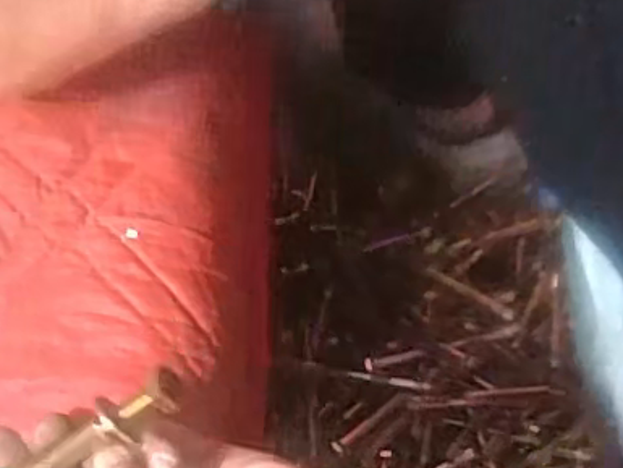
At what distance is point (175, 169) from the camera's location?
1.304 ft

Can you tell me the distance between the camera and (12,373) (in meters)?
0.367

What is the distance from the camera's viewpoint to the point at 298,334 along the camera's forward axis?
2.289 ft

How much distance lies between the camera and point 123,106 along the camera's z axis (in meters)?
0.402

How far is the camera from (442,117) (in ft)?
2.551

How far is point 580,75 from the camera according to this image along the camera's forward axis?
456 mm

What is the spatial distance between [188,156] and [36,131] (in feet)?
0.216

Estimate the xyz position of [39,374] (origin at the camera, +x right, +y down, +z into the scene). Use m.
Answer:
(-0.112, 0.058, 0.366)

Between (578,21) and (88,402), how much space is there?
0.289 meters

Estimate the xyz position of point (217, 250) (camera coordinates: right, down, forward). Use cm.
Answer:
(-4.2, 0.7, 39.6)

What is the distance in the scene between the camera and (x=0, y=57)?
1.115 feet

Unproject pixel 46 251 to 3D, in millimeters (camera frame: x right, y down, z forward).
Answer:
(-113, 8, 383)

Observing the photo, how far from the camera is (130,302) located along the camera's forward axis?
0.374 meters

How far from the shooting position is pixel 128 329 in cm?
36.9

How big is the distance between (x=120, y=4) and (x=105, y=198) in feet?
0.278
